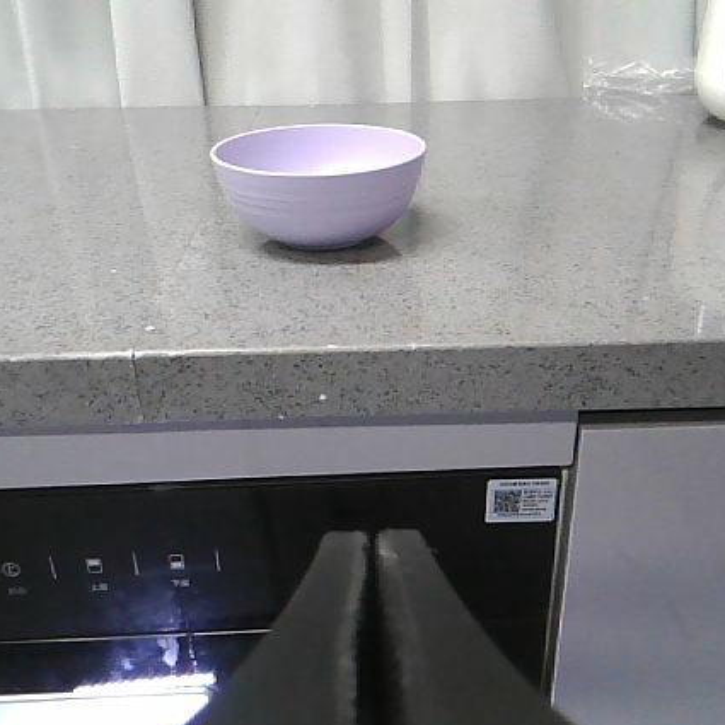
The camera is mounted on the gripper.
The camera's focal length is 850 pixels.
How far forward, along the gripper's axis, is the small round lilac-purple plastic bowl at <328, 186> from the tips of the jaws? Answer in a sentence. The forward offset of the small round lilac-purple plastic bowl at <328, 186> from the gripper's fingertips along the tool axis is 0.386 meters.
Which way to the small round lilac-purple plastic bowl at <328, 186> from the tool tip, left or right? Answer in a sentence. The side of the gripper that the small round lilac-purple plastic bowl at <328, 186> is on is the left.
